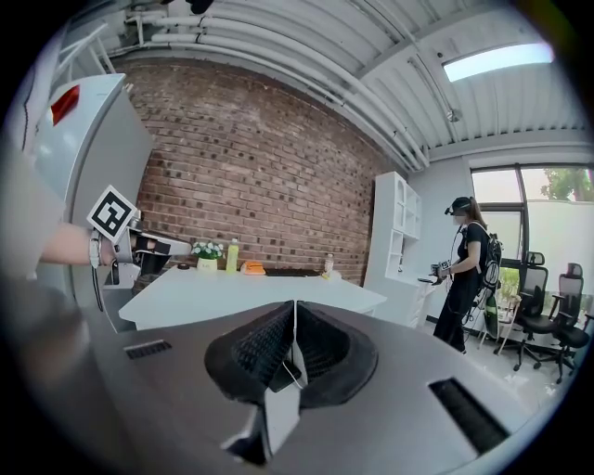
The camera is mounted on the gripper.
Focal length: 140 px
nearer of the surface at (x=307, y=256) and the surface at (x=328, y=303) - The surface at (x=328, y=303).
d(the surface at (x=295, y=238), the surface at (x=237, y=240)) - 46.6 cm.
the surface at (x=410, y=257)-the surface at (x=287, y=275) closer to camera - The surface at (x=287, y=275).
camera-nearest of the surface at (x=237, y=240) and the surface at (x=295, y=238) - The surface at (x=237, y=240).
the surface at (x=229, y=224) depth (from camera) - 90.5 cm.
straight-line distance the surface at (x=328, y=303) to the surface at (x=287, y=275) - 42.8 cm.
